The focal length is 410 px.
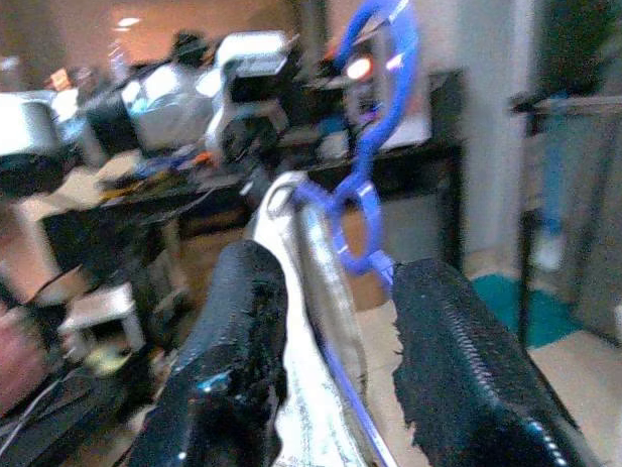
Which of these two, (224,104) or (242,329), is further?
(224,104)

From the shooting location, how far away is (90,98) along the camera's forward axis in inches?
13.77

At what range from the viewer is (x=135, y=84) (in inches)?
13.51

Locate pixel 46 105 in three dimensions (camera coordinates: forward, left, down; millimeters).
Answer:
(340, 223, -108)

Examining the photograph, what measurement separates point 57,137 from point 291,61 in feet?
0.674

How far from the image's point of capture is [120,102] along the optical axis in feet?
1.121

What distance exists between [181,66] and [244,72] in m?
0.084

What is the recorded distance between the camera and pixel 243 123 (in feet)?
1.086

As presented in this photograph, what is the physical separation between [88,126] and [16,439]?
770 millimetres

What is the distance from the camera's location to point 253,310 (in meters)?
0.070

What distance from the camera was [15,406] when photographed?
855 mm

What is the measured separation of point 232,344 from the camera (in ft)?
0.210

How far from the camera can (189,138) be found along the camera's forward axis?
1.180 ft

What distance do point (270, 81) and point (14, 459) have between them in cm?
86.3

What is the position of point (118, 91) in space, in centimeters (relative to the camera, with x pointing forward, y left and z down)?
(34.4, 16.4, -12.1)

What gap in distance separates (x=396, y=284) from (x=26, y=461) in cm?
93.2

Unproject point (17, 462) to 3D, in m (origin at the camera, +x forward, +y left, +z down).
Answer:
(0.744, 0.537, 0.419)

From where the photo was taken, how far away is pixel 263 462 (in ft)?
0.209

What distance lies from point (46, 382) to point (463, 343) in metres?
1.088
